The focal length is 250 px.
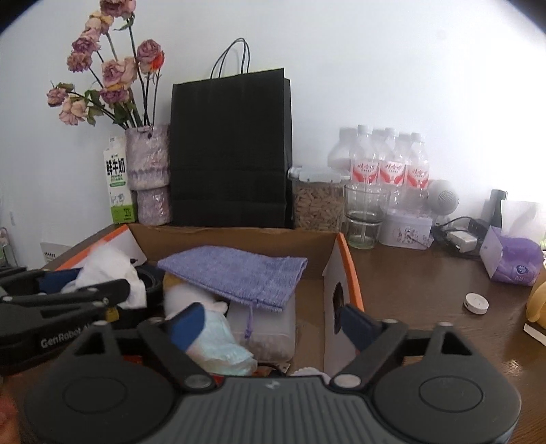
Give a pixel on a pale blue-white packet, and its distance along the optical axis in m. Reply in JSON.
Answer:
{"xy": [222, 345], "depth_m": 0.156}

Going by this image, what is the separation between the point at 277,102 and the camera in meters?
0.41

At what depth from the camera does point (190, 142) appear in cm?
47.5

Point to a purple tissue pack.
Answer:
[515,263]

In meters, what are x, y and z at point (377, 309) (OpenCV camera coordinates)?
(0.128, 0.078, 0.289)

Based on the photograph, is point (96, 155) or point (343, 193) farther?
point (96, 155)

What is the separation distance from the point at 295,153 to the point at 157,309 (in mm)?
446

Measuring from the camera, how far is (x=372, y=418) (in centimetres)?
4.2

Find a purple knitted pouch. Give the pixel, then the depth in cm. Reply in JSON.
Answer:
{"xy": [235, 273], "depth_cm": 26.3}

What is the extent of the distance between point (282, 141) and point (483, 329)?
0.44 m

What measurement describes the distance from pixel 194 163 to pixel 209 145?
0.05 meters

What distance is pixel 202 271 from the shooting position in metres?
0.25

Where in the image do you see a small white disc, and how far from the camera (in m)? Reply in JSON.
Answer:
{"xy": [476, 302], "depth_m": 0.264}

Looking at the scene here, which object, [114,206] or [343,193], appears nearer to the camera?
[343,193]

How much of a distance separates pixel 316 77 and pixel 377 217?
33.6 cm

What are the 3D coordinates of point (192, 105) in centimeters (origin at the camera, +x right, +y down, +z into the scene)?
(-16.8, -29.2, 44.6)

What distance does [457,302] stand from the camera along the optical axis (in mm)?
283

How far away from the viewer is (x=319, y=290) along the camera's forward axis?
0.32 m

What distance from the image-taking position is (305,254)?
0.34 meters

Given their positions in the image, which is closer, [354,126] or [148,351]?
[148,351]

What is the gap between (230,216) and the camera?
1.692 ft

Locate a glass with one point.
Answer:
(363, 218)

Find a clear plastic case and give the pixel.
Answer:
(263, 324)
